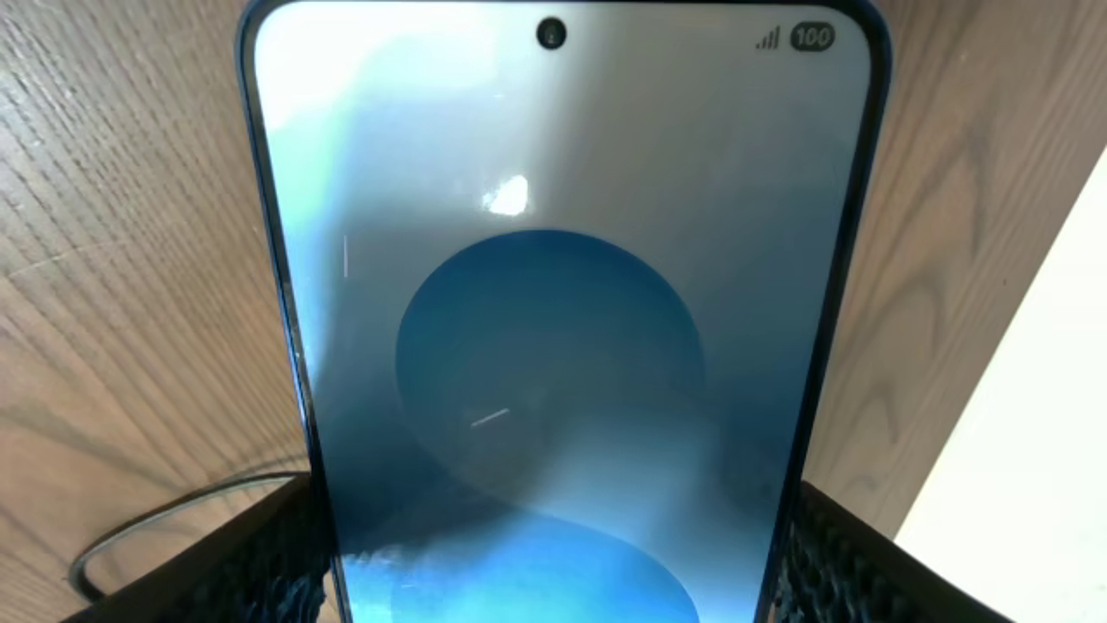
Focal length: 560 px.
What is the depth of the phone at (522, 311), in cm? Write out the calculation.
Physical size ~ 7.5 cm
Endpoints: (284, 311), (836, 311)
Size in the image = 836 - 284 = 552 px
Depth = focal length * physical size / size in the image = 560 * 7.5 / 552 = 7.6 cm
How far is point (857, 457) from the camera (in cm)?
48.9
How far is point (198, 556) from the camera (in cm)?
6.6
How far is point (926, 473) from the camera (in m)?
0.559
